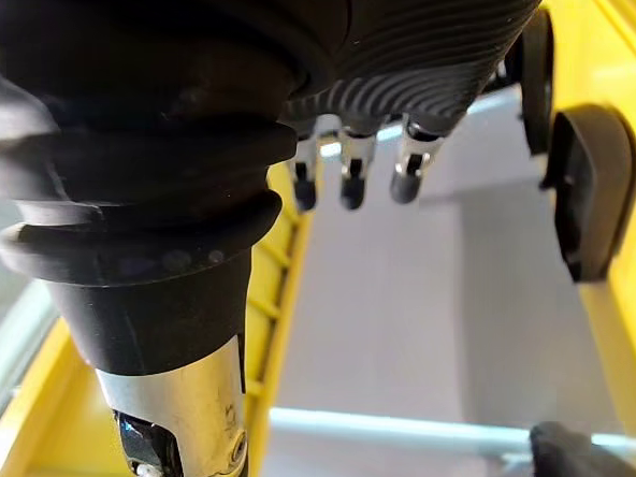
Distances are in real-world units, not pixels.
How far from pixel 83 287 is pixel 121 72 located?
41 mm

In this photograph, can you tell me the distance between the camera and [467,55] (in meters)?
0.084

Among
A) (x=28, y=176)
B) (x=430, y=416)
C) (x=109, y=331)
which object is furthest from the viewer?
(x=430, y=416)

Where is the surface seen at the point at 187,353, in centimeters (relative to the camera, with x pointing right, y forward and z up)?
(-3.1, 7.6, -2.8)

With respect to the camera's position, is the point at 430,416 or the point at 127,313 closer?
the point at 127,313

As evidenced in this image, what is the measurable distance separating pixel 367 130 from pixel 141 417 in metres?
0.127

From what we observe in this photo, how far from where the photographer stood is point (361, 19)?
0.210 feet

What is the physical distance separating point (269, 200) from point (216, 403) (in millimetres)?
58

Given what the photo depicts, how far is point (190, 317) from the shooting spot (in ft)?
0.233

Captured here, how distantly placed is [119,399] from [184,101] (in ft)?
0.239

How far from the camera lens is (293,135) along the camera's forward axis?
0.236 feet

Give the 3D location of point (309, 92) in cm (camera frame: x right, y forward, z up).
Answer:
(-0.2, 7.4, 3.3)

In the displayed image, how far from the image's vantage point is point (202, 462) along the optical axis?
3.60 inches

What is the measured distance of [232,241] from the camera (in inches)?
2.58

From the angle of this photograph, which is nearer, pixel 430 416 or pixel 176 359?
pixel 176 359

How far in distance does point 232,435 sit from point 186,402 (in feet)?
0.078

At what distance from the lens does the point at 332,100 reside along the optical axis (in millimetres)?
100

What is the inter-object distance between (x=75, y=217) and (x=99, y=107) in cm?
2.2

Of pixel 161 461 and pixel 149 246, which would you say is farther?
pixel 161 461

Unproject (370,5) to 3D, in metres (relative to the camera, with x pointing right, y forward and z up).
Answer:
(0.010, 0.061, 0.043)

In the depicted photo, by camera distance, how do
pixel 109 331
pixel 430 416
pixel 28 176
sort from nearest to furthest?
1. pixel 28 176
2. pixel 109 331
3. pixel 430 416

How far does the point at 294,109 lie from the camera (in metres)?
0.099

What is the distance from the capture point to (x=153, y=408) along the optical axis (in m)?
0.080
